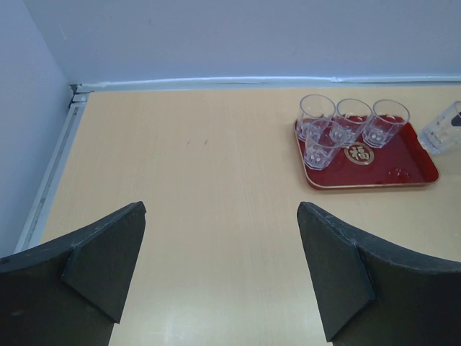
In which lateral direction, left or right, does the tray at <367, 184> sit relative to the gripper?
Right, judging by the image.
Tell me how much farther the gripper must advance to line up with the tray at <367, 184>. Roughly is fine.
0.21 m ahead.
